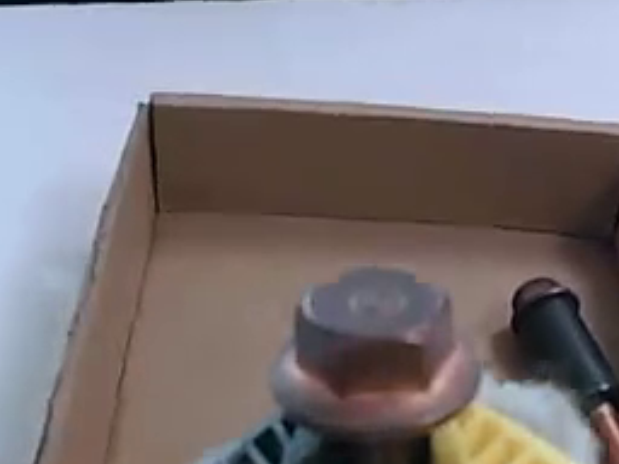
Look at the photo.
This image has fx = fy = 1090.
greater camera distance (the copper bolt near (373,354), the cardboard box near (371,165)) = The cardboard box
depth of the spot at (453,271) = 35.0 centimeters
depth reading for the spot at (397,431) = 11.2 centimeters
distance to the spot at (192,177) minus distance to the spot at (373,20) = -11.5 centimeters
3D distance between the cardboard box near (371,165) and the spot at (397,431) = 24.3 centimeters
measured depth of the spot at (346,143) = 34.7 centimeters
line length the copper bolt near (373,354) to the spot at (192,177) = 25.4 centimeters
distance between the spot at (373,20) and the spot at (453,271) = 16.5 centimeters
